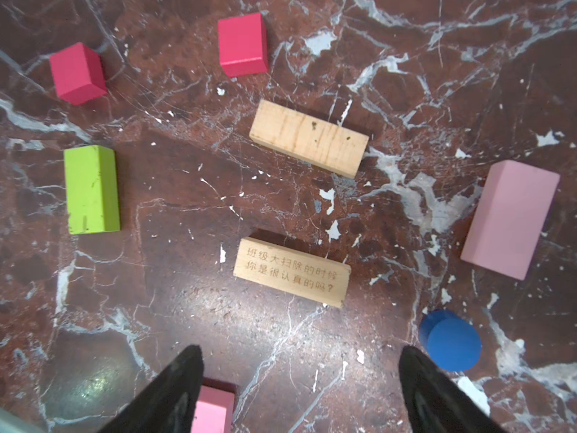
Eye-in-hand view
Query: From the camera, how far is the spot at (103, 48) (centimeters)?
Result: Around 20.2 centimeters
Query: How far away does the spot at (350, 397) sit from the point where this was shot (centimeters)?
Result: Around 16.6 centimeters
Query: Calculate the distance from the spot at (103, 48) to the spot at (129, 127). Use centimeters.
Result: Around 6.5 centimeters
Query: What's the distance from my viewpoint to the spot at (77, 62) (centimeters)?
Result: Around 18.9 centimeters
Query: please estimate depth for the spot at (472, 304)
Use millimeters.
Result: Around 153 millimeters
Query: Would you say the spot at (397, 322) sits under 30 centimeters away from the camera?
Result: Yes
